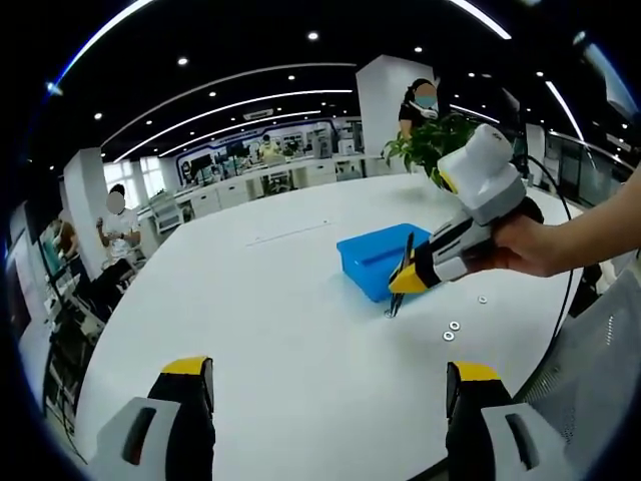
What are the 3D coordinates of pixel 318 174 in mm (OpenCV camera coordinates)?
(-162, -1076, 2547)

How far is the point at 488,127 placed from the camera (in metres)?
0.110

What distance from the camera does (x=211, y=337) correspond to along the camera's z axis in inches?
10.65

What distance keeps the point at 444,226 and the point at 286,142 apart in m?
5.418

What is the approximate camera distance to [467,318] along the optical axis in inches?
9.66

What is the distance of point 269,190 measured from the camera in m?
4.410

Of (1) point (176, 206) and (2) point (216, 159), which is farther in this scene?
(2) point (216, 159)

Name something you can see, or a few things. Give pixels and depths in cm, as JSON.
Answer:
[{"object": "tweezers", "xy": [395, 301], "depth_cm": 25.7}, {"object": "container", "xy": [380, 259], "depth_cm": 39.0}, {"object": "plant", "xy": [441, 141], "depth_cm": 53.1}, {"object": "washers", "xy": [454, 328], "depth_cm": 23.7}]

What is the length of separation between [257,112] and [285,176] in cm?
195.2

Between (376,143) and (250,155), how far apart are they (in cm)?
318.1

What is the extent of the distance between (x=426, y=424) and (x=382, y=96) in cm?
344.6

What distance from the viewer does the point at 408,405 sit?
16.5 centimetres

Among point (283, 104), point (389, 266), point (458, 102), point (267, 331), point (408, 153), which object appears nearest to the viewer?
point (267, 331)

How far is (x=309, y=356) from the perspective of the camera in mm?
237

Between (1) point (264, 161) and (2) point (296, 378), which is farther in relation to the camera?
(1) point (264, 161)

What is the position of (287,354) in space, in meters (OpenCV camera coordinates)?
(-0.055, 0.120, 0.243)

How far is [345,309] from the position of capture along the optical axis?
30.2cm

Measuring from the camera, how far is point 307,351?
0.244m
